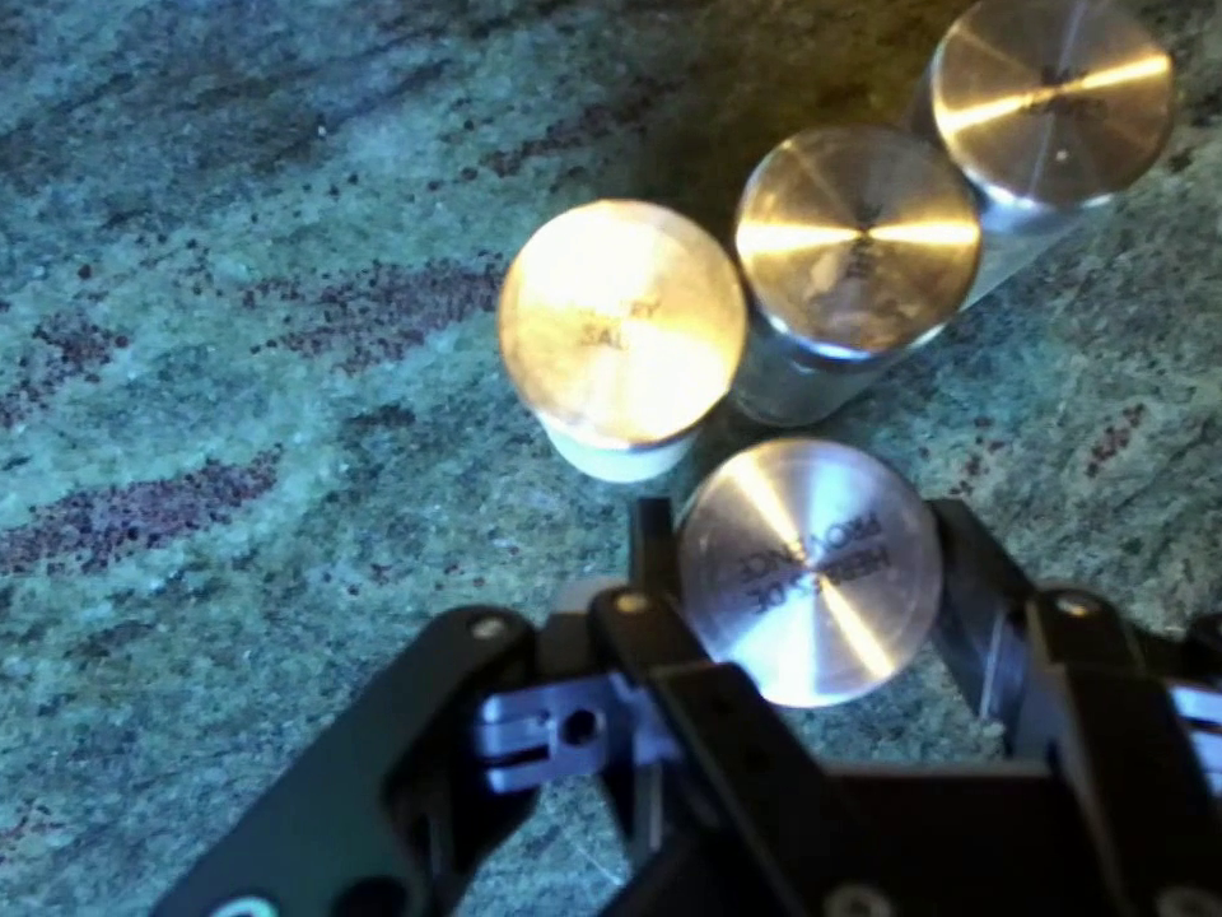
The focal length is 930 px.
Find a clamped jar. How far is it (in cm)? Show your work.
Pixel: (810, 578)
Endpoints: (700, 483), (918, 653)
Apparent size = sqrt((918 - 700)**2 + (653 - 483)**2) = 276 px
Physical size ~ 4.2 cm
Depth = focal length * physical size / apparent size = 930 * 4.2 / 276 = 14.2 cm
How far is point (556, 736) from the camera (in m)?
0.118
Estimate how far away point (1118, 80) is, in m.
0.167
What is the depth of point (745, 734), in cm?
9.2
